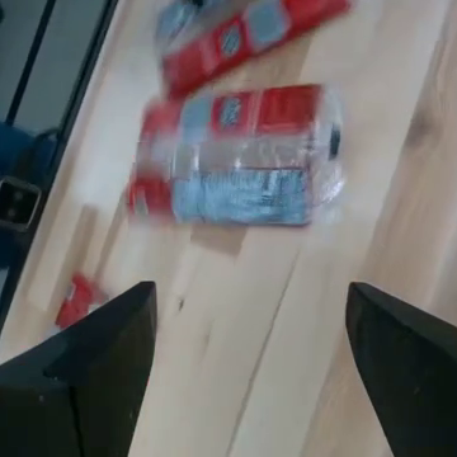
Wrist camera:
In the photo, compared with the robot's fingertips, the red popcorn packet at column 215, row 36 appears higher.
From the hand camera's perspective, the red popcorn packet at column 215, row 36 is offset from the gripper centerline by 89 millimeters up.
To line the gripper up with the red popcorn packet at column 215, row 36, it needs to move 8 millimeters left.
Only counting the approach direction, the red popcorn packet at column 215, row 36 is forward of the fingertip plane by 304 millimeters.
